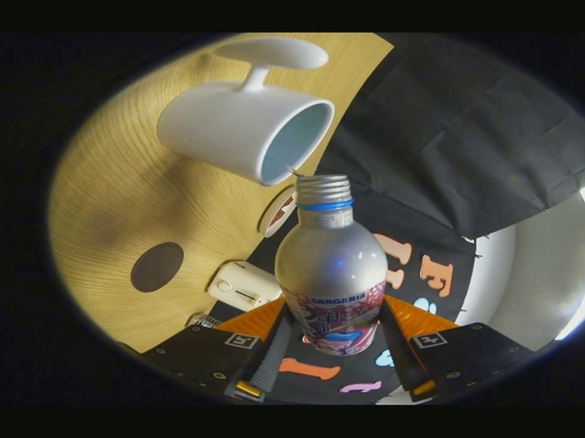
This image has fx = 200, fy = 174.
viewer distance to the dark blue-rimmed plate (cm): Can't see any dark blue-rimmed plate.
silver bottle visible: True.
the point at (173, 173) distance from viewpoint (cm): 15.3
